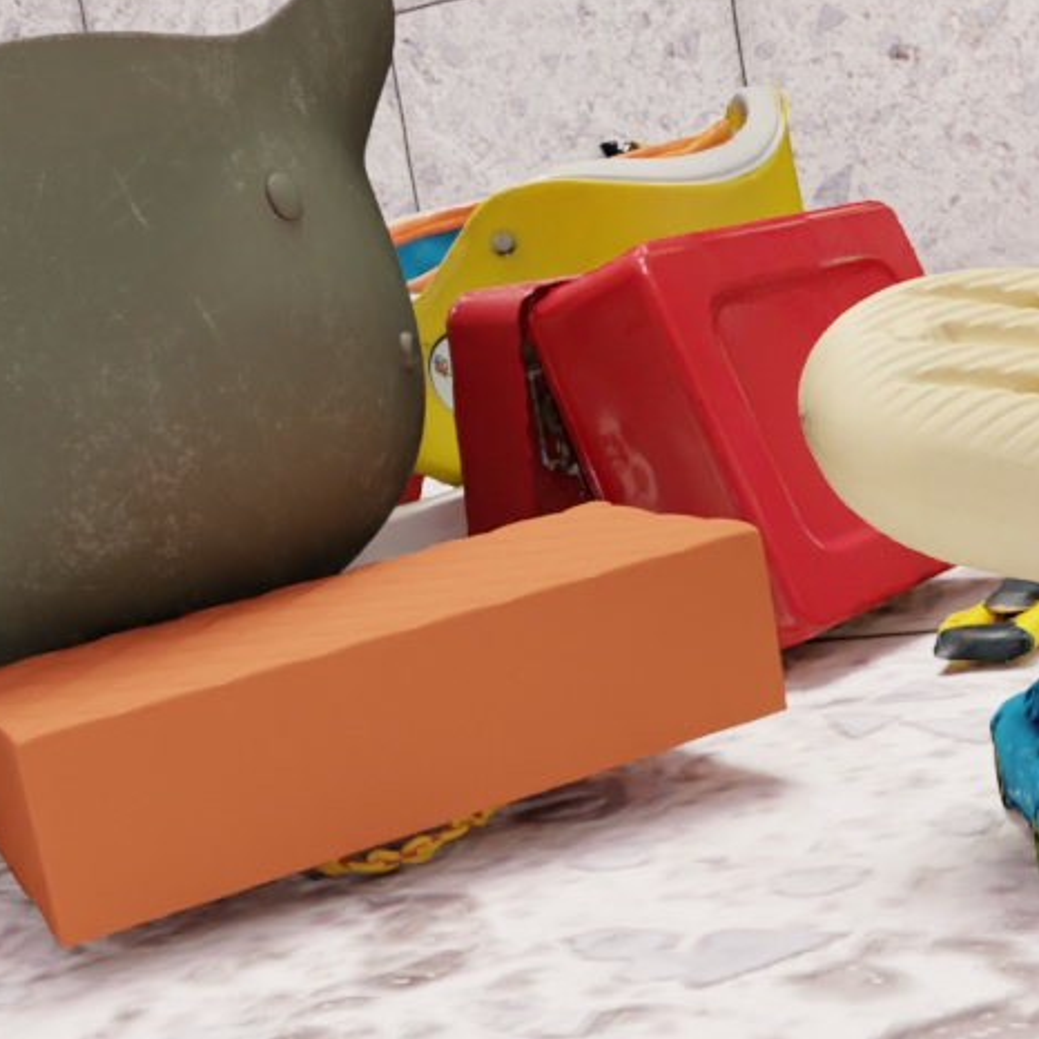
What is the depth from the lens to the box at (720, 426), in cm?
63.6
